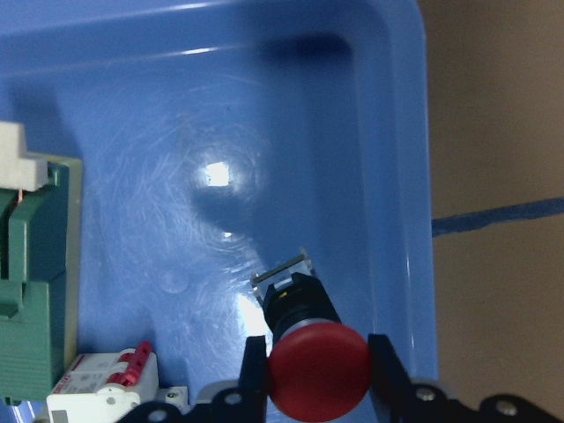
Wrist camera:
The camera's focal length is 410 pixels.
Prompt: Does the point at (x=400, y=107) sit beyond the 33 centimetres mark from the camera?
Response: No.

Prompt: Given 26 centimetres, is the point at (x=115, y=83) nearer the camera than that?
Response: Yes.

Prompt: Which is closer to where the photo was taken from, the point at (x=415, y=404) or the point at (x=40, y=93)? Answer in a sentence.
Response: In the comparison between the point at (x=415, y=404) and the point at (x=40, y=93), the closer to the camera is the point at (x=415, y=404).

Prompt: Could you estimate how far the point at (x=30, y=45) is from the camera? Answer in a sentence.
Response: The z-distance from the camera to the point at (x=30, y=45) is 19.6 centimetres.

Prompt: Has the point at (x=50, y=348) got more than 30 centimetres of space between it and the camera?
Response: No.

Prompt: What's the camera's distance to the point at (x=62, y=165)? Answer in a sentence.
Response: The camera sees the point at (x=62, y=165) at a depth of 20.5 centimetres.

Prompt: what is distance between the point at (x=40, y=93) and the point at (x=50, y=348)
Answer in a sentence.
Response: From the point at (x=40, y=93) to the point at (x=50, y=348) it is 12.7 centimetres.

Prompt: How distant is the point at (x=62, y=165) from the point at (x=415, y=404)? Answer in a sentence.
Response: The Euclidean distance from the point at (x=415, y=404) to the point at (x=62, y=165) measures 19.1 centimetres.

